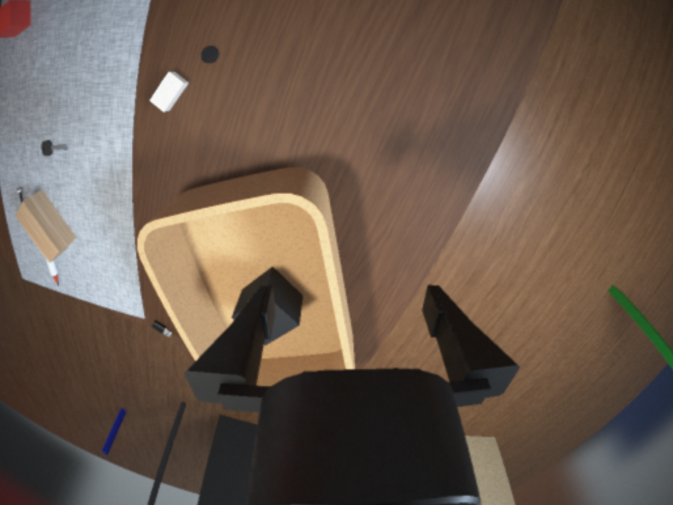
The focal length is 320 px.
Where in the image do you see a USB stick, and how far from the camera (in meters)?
[161,329], 0.420 meters

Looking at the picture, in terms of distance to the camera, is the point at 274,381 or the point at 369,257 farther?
the point at 274,381

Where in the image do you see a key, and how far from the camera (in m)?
(50,148), 0.281 m

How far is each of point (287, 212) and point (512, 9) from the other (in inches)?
13.21

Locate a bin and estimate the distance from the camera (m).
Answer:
[245,250], 0.363 m

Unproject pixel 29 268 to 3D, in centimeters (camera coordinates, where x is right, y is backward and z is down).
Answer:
(-53.5, -37.4, 2.0)

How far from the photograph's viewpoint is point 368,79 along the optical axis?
27.6 cm

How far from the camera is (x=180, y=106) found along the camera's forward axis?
0.922ft

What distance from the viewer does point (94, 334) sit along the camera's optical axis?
1576mm

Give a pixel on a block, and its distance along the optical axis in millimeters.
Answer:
(283, 297), 353 millimeters

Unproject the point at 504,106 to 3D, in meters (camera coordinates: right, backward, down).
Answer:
(0.179, -0.284, -0.156)

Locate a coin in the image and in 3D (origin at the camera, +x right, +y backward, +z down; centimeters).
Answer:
(210, 54), at (-12.1, -25.5, -19.6)

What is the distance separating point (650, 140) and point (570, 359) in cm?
151.1

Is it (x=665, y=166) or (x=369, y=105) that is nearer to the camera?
(x=369, y=105)

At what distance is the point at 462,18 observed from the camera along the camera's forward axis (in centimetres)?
24.1

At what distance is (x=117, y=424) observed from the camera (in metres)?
1.86

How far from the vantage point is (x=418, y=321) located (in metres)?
1.50

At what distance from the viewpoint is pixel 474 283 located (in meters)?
1.40

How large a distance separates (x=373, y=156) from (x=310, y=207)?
106 millimetres

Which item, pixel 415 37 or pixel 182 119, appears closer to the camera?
pixel 415 37

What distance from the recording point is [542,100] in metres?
0.98

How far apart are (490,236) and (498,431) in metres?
1.93
